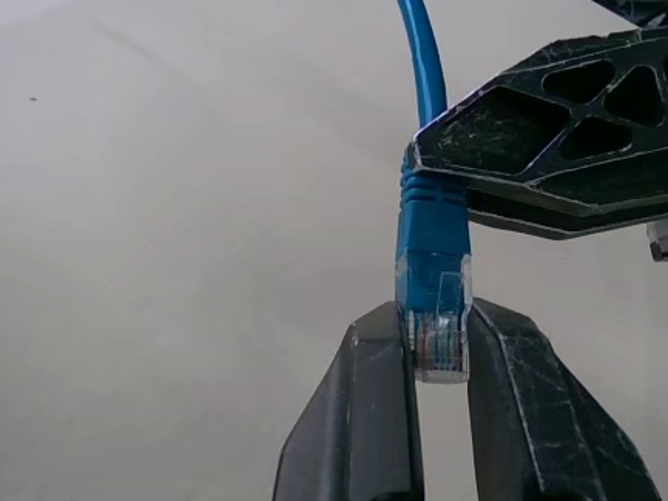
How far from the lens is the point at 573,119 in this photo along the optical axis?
87mm

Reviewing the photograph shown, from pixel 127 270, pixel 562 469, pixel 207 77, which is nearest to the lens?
pixel 562 469

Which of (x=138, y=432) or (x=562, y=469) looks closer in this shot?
(x=562, y=469)

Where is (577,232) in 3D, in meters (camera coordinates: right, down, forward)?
(0.039, -0.003, 0.096)

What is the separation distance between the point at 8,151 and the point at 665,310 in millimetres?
260

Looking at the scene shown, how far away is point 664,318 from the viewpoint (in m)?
0.249

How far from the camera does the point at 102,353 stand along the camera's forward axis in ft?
0.551

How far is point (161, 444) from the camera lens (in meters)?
0.155

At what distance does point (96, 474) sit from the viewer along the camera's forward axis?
14.6 cm

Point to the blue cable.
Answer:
(432, 216)

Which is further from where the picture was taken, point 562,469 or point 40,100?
point 40,100

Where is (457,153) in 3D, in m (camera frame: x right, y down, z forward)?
(0.018, -0.014, 0.090)

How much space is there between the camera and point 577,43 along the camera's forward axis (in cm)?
9.2

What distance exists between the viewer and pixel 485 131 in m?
0.091

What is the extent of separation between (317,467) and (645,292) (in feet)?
0.777

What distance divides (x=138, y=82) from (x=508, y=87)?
0.642 ft

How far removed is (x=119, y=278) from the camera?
186 millimetres

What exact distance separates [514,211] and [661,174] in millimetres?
22
